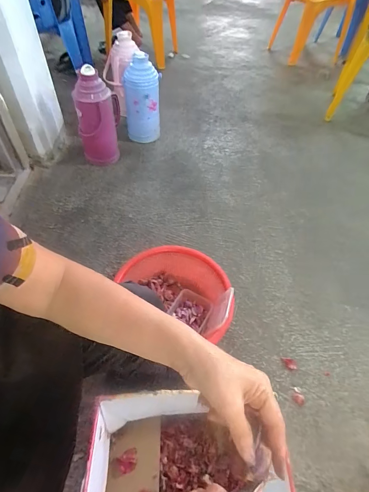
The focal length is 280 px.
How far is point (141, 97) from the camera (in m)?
1.314
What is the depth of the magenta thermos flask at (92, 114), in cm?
123.6
